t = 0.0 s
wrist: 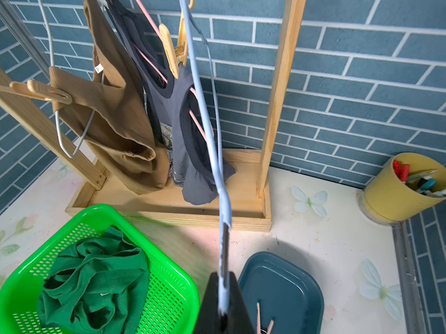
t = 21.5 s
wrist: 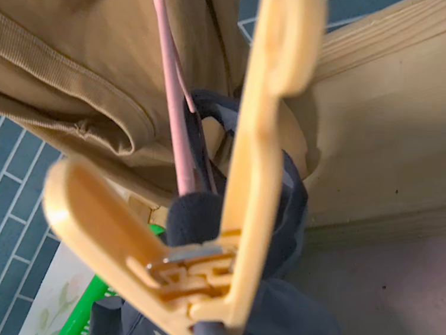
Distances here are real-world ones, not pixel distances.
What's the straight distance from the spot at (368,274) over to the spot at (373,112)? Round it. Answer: 18 centimeters
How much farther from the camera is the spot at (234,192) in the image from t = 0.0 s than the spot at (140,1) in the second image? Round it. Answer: 23 centimeters
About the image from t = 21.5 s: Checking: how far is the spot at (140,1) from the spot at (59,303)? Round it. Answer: 51 centimeters
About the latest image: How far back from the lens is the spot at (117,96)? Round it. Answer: 32 centimeters
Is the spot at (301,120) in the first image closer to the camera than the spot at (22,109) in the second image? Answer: no
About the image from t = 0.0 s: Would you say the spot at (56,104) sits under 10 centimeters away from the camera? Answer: no
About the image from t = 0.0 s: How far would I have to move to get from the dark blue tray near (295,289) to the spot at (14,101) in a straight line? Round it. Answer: 70 centimeters
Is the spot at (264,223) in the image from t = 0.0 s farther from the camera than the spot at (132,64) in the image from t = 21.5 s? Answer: yes
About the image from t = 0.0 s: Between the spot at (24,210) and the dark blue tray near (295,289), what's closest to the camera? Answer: the dark blue tray near (295,289)
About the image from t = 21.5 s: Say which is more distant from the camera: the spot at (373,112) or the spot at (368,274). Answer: the spot at (373,112)
